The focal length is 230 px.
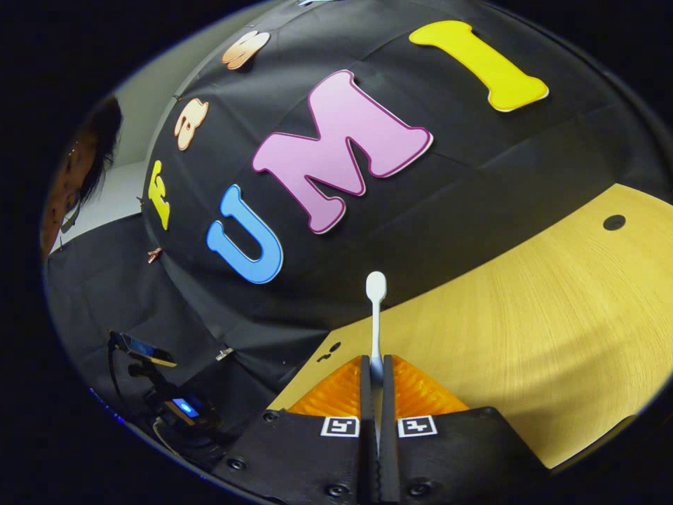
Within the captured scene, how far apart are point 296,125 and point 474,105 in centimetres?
38.3

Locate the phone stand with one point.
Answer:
(148, 351)

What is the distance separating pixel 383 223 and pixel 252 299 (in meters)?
0.646

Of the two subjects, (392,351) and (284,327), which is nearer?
(392,351)

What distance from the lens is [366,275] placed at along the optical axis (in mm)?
607

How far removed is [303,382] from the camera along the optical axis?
0.608m

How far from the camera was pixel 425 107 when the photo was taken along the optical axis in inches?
12.66

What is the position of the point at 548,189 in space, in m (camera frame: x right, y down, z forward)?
(0.414, -0.153, 0.287)

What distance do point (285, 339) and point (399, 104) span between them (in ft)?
3.401

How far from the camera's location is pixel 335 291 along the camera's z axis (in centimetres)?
68.6

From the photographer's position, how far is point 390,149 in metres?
0.394

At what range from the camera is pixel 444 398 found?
73 mm

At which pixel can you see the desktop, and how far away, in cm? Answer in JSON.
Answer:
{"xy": [555, 315], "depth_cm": 18.3}

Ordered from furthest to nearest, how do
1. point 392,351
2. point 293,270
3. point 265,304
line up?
point 265,304 → point 293,270 → point 392,351

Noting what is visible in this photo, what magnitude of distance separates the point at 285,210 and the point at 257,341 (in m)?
0.750

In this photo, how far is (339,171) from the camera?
0.463 m

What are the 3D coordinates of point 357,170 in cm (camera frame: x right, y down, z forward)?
(4.0, -19.4, 44.5)

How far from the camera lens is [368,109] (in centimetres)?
36.6

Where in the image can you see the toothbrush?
[376, 315]

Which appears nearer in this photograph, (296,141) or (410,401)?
(410,401)
